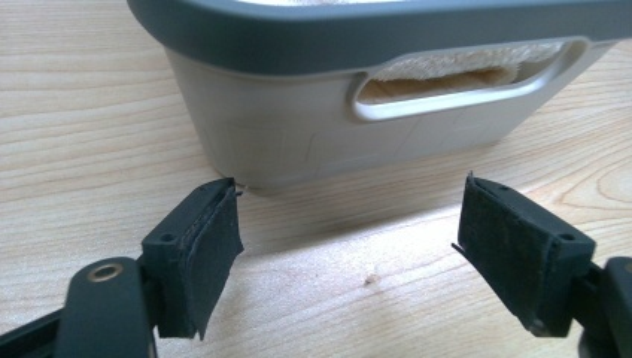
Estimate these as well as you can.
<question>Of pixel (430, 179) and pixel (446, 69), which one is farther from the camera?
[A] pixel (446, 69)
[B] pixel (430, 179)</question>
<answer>[B]</answer>
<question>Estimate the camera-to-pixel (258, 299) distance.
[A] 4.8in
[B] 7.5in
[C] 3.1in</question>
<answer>[A]</answer>
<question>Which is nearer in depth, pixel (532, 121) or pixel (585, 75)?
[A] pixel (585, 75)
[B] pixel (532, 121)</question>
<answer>[B]</answer>
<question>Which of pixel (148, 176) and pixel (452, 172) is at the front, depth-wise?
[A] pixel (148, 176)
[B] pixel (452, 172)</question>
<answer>[A]</answer>
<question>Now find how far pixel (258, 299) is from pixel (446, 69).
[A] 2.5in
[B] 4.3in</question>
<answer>[B]</answer>
